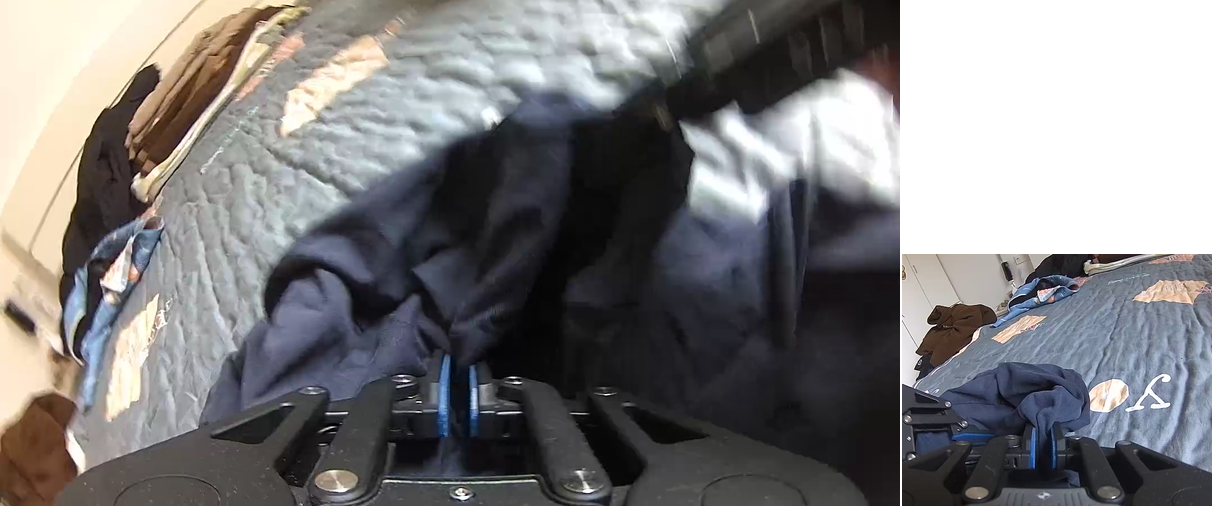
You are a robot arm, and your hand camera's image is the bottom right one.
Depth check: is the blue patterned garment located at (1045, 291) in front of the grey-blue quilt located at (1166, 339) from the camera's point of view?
No.
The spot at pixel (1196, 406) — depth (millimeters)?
211 millimeters.
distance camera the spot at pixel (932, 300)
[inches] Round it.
81 inches.
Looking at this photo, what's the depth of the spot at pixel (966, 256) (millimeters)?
1971 millimeters.
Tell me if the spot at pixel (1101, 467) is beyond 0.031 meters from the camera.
Yes.
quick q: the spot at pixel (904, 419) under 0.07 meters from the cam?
No.
